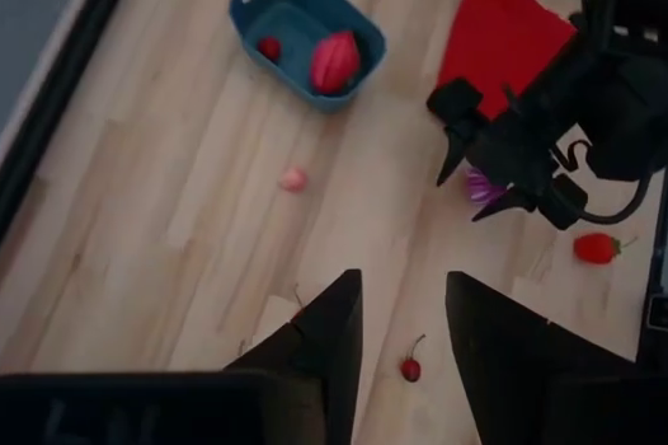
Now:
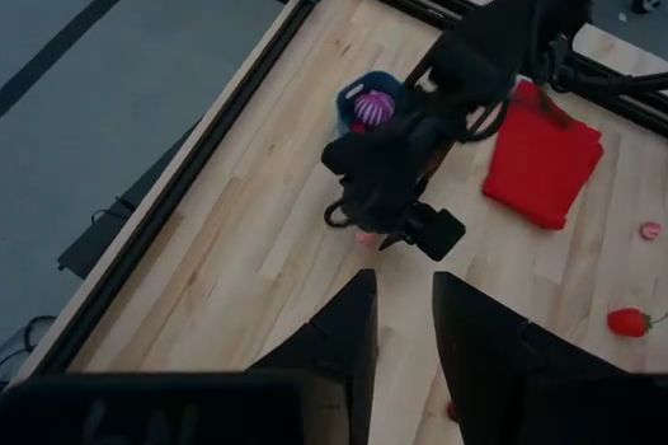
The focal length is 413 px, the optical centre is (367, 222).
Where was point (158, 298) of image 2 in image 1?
[35, 290]
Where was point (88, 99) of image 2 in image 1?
out of view
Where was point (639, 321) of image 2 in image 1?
[608, 247]
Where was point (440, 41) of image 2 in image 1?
moved
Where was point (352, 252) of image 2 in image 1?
[277, 201]
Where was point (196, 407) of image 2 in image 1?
on the gripper
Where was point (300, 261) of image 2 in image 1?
[214, 222]
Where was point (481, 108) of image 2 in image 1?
moved
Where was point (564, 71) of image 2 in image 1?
out of view
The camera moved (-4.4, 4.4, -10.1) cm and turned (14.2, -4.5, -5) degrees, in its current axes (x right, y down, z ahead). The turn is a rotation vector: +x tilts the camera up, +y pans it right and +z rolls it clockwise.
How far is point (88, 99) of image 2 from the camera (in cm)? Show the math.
Same point in image 1: out of view, so can't triangulate
Depth ≈ 146.3 cm
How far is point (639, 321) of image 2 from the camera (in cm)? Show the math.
Same point in image 1: (608, 247)
Lens distortion: small
Corrected for the turn = (608, 247) rotated by (-14.2, 4.5, 5) degrees = (661, 383)
Disparity in y = 383 − 321 = 62 px
Pixels from centre = 383 − 222 = 161 px
Depth = (focal length × move down − pixels from centre × move ahead) ÷ disparity = (413 × 4.4 − 161 × (-10.1)) ÷ 62 = (1817.2 − (-1626.1)) ÷ 62 = 3443.3 ÷ 62 = 55.5 cm
